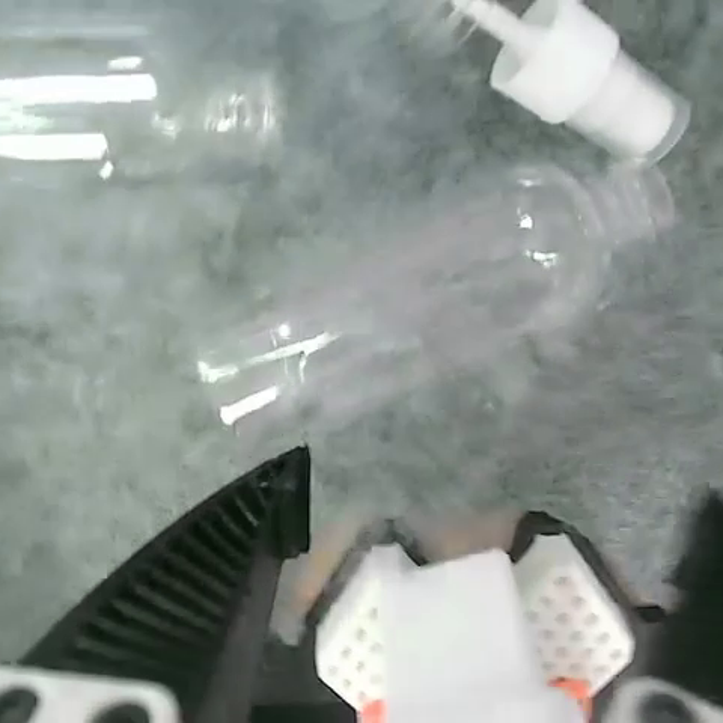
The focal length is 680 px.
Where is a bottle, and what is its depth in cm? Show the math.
Pixel: (500, 264)
Edge pixels: (215, 404), (663, 180)
Span in pixels = √((663 − 215)² + (404 − 180)²) = 501 px
Physical span ≈ 13.8 cm
Depth = focal length × physical span ÷ span in pixels = 680 × 13.8 ÷ 501 = 18.7 cm
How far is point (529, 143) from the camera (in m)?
0.17
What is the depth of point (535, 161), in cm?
17.1
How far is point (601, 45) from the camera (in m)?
0.15
